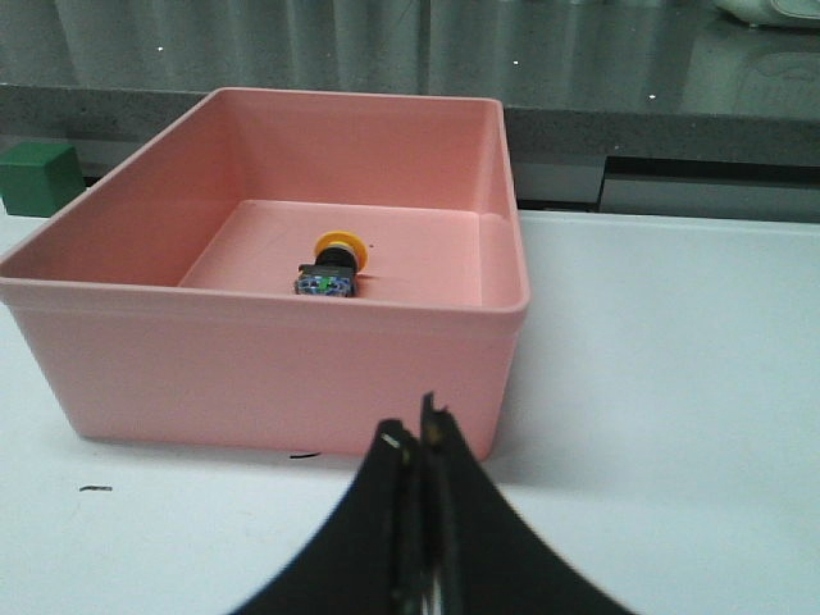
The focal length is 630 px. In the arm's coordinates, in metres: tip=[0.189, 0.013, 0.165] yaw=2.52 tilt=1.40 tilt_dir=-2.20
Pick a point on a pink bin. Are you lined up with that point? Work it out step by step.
Pink bin: pixel (163, 320)
Going straight down, the gripper lands: below the picture
Gap right in the picture ≈ -0.111 m
Gap up in the picture ≈ 0.150 m
Picture right, in the arm's axes = (cos(yaw), sin(yaw)) = (cos(2.52), sin(2.52)) = (-0.813, 0.582)
Picture up, in the arm's axes = (-sin(yaw), cos(yaw)) = (-0.582, -0.813)
Move = gap right × picture right + gap up × picture up = -0.111 × (-0.813, 0.582) + 0.150 × (-0.582, -0.813) = (0.003, -0.187) m
Goal = tip + move = (0.189, 0.013) + (0.003, -0.187) = (0.192, -0.174) m
Distance to move = √(0.003² + (-0.187)²) = 0.187 m
Lined up (within 0.02 m)? 0.187 ≥ 0.02, so no
